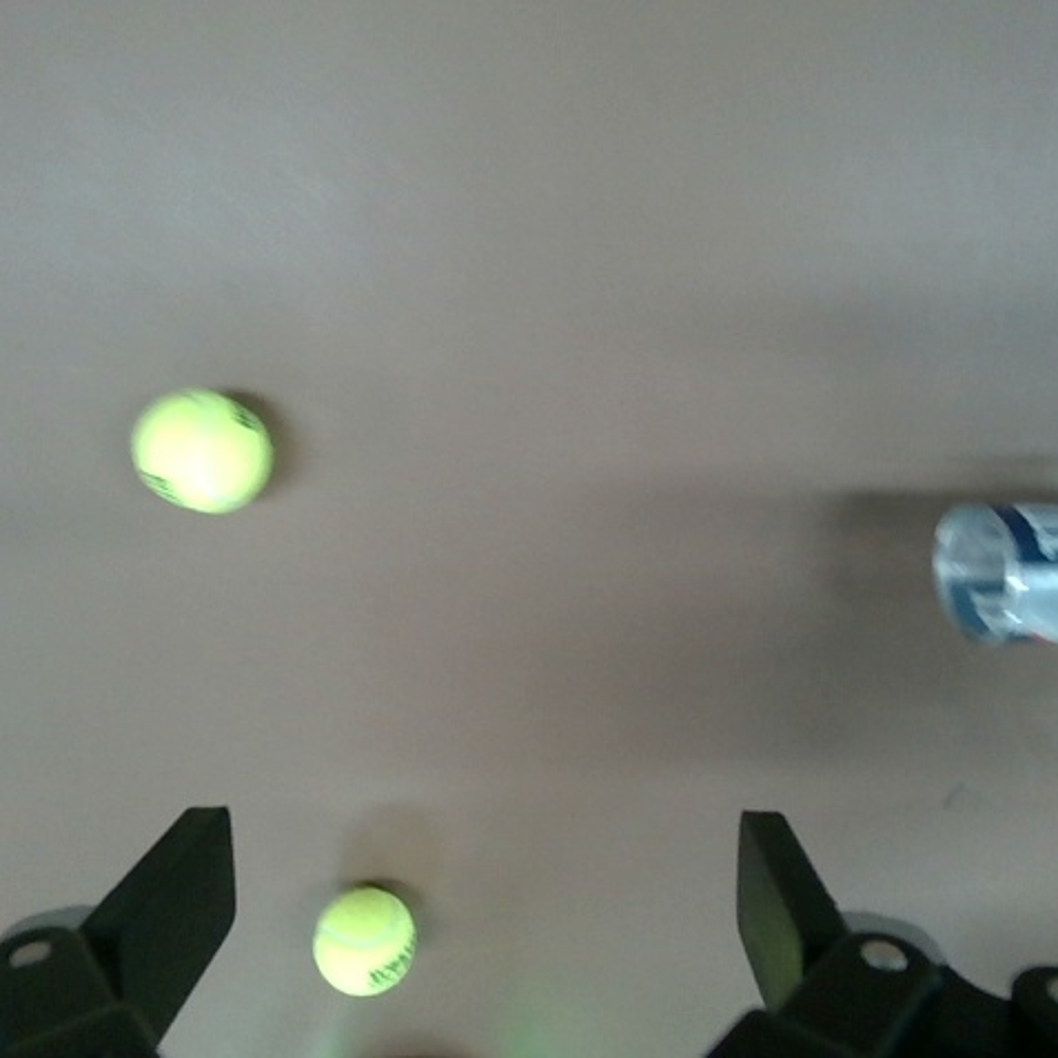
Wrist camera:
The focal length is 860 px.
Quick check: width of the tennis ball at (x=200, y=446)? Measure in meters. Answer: 0.075
